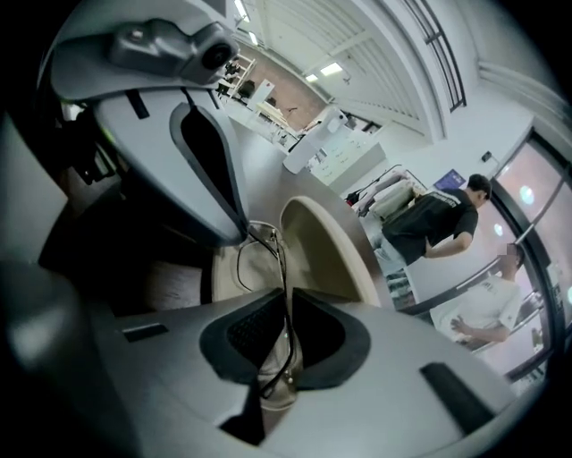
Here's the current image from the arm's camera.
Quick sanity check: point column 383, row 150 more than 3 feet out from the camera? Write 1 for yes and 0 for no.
1
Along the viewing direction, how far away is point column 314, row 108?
16.6 feet
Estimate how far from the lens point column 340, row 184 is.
8.6 feet
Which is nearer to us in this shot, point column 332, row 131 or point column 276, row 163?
point column 332, row 131
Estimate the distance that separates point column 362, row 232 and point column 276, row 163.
1.4 feet
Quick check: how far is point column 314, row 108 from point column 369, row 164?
16.6 feet
